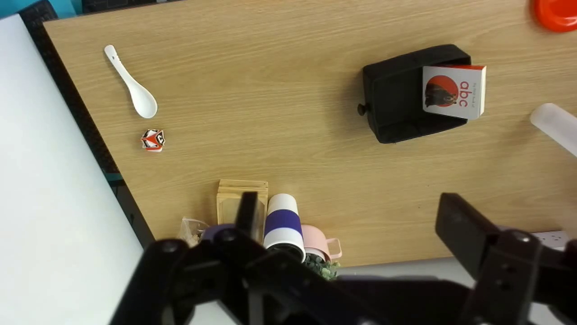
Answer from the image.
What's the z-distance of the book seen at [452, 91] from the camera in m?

~0.587 metres

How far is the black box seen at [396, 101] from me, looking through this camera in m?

~0.659 metres

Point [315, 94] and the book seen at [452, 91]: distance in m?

~0.247 metres

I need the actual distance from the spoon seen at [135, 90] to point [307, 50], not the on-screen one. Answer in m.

~0.336 metres

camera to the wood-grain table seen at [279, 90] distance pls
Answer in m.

~0.647 metres

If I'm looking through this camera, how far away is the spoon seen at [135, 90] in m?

~0.633 metres

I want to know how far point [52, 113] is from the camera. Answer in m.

~0.673 metres

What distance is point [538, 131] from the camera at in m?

~0.714 metres

